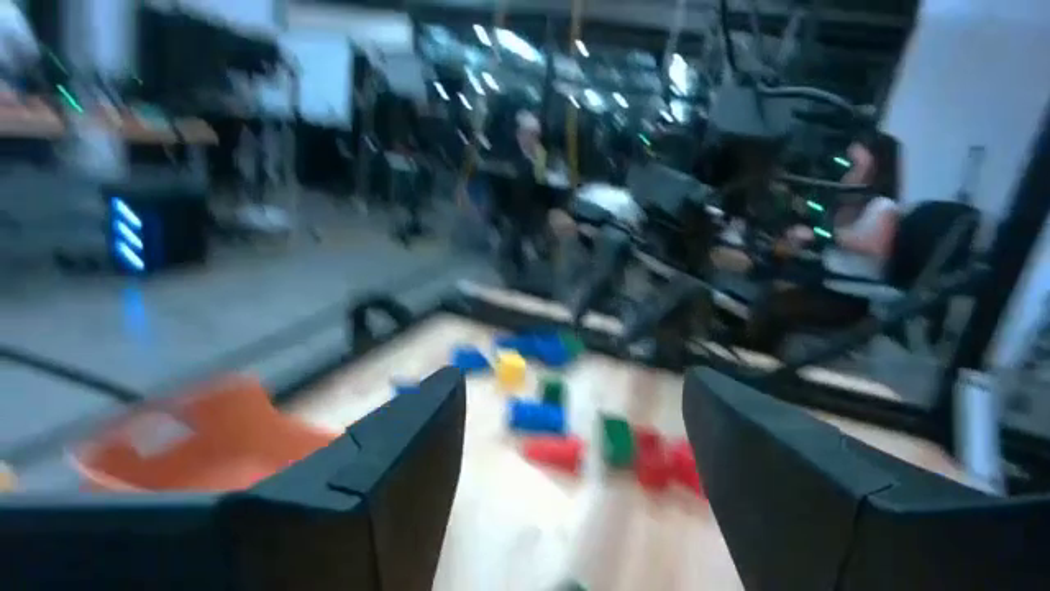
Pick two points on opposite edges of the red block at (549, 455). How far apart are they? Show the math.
Physical size ≈ 5.6 cm
Edges: (525, 455), (581, 455)
Apparent size = 581 − 525 = 56 px
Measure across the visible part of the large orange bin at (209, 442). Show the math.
Physical size ≈ 14.5 cm
Edges: (89, 486), (281, 415)
Apparent size = √((281 − 89)² + (486 − 415)²) = 205 px
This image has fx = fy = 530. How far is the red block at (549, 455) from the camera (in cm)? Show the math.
Depth = focal length × physical size / apparent size = 530 × 5.6 / 56 = 53.0 cm
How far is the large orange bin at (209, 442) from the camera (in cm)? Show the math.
Depth = focal length × physical size / apparent size = 530 × 14.5 / 205 = 37.5 cm
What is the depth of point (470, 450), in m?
0.525
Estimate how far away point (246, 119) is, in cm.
413.6
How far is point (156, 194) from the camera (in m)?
3.184
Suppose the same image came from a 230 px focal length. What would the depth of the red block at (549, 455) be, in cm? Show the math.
Depth = focal length × physical size / apparent size = 230 × 5.6 / 56 = 23.0 cm
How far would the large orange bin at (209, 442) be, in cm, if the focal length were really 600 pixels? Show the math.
Depth = focal length × physical size / apparent size = 600 × 14.5 / 205 = 42.4 cm
